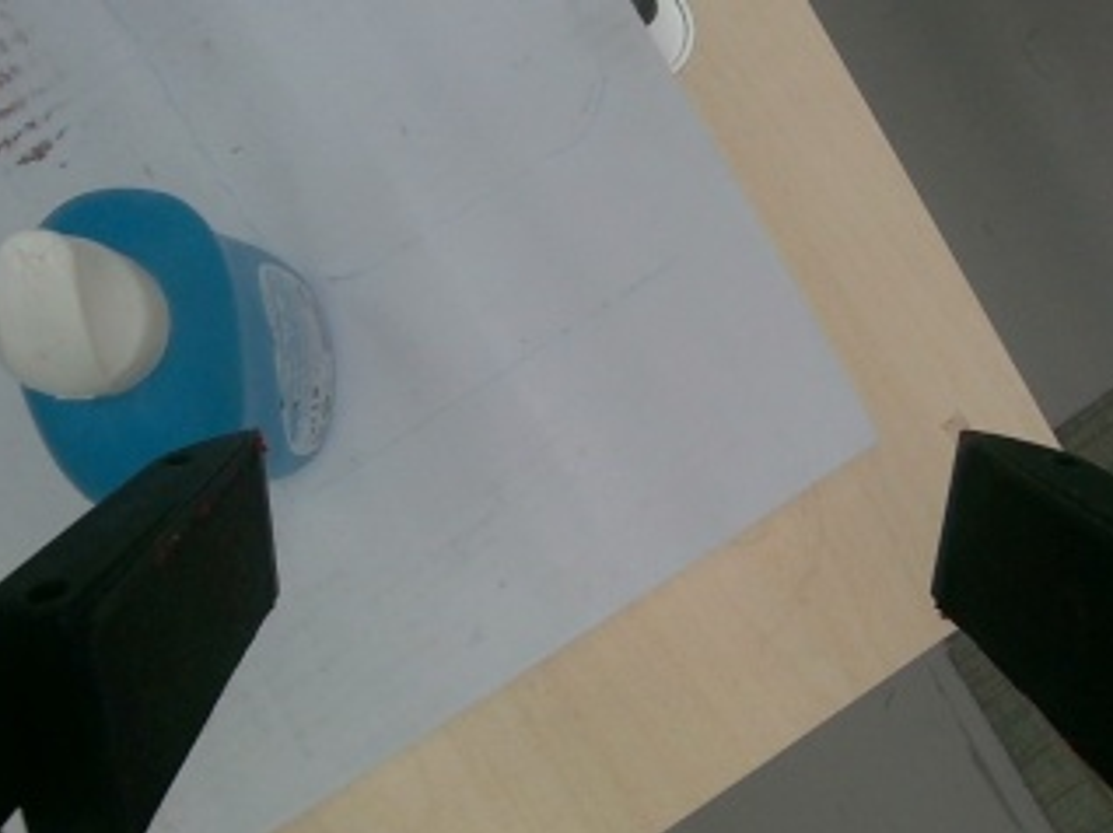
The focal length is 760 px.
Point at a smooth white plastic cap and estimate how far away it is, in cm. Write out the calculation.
Location: (78, 316)
Edge pixels: (80, 239), (80, 397)
Size in pixels = 397 - 239 = 158 px
Real size ~ 3.2 cm
Depth = focal length * real size / size in pixels = 760 * 3.2 / 158 = 15.4 cm
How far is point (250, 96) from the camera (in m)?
0.34
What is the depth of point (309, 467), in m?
0.35
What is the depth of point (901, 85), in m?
1.05
